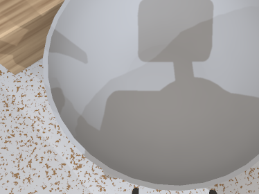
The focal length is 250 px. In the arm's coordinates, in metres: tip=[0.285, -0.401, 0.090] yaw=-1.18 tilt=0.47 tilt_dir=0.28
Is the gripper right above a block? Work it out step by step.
Block: at (14, 24)
Spot straight below the gripper: (162, 186)
Gap right in the image ≈ -0.104 m
Gap up in the image ≈ 0.102 m
Image right, in the arm's axes = (cos(yaw), sin(yaw)) = (cos(-1.18), sin(-1.18)) = (0.381, -0.925)
Image up, in the arm's axes = (-sin(yaw), cos(yaw)) = (0.925, 0.381)
Move = gap right · image right + gap up · image up = -0.104 · (0.381, -0.925) + 0.102 · (0.925, 0.381) = (0.055, 0.135) m
Goal = tip + move = (0.285, -0.401) + (0.055, 0.135) = (0.340, -0.266) m
Distance to move = √(0.055² + 0.135²) = 0.146 m
Lined up (within 0.02 m)? 0.146 ≥ 0.02, so no
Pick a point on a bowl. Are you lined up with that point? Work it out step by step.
Bowl: at (170, 80)
Spot straight below the gripper: (162, 186)
Gap right in the image ≈ 0.005 m
Gap up in the image ≈ 0.085 m
Image right, in the arm's axes = (cos(yaw), sin(yaw)) = (cos(-1.18), sin(-1.18)) = (0.381, -0.925)
Image up, in the arm's axes = (-sin(yaw), cos(yaw)) = (0.925, 0.381)
Move = gap right · image right + gap up · image up = 0.005 · (0.381, -0.925) + 0.085 · (0.925, 0.381) = (0.081, 0.028) m
Goal = tip + move = (0.285, -0.401) + (0.081, 0.028) = (0.366, -0.373) m
Distance to move = √(0.081² + 0.028²) = 0.086 m
Lined up (within 0.02 m)? 0.086 ≥ 0.02, so no
